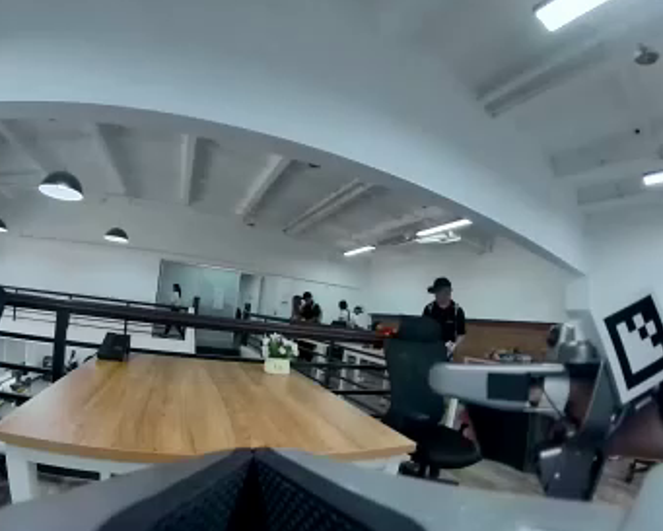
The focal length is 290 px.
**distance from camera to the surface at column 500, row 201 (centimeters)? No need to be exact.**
Close to 287cm.

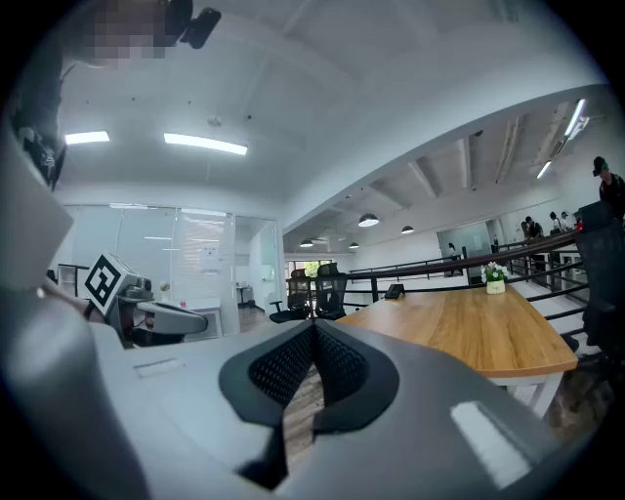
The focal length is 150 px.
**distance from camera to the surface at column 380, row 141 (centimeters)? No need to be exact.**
Close to 148cm.

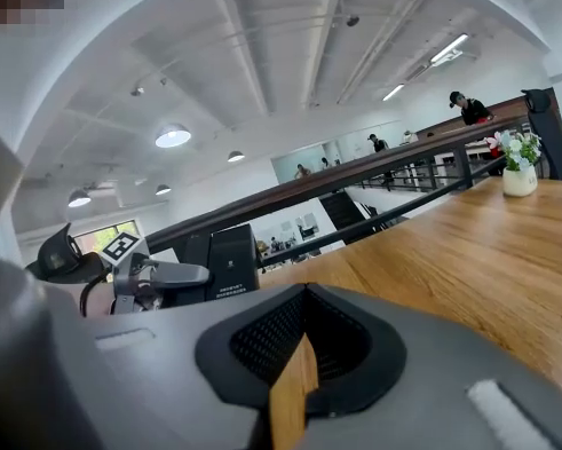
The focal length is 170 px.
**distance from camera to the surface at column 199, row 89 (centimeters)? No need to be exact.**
Close to 305cm.

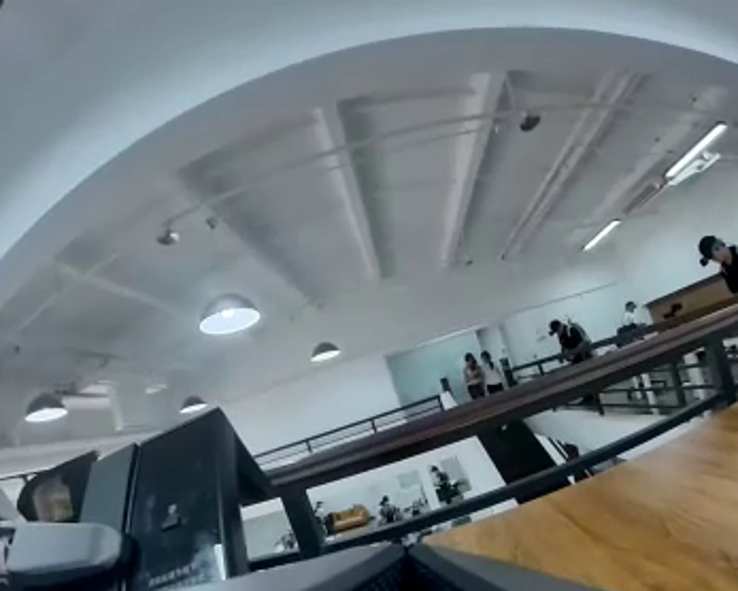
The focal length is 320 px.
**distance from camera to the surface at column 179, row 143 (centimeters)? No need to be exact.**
Close to 113cm.

